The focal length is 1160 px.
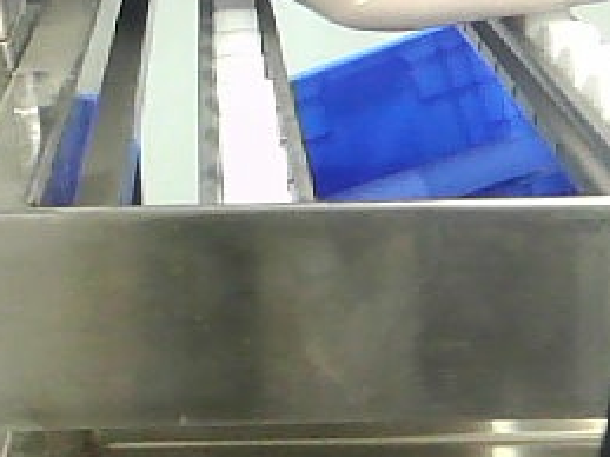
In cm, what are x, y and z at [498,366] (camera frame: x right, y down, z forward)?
(5.1, 3.7, 32.6)

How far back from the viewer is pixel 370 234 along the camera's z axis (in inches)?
11.89

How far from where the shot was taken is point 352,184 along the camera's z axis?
3.778 feet

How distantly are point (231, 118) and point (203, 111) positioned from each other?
2.2cm

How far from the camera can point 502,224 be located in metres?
0.30

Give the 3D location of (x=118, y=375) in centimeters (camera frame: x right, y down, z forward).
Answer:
(-5.0, 4.0, 31.5)

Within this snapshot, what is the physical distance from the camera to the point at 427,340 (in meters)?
0.32

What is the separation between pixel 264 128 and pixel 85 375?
0.449ft

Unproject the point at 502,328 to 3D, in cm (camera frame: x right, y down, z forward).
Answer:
(5.2, 2.6, 32.0)

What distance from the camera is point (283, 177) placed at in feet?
1.25

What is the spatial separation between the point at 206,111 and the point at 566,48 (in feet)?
0.56

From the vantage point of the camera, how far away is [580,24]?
506 mm

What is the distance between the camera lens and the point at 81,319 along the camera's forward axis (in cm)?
30.6

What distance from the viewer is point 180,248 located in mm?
298

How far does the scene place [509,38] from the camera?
54.8 centimetres
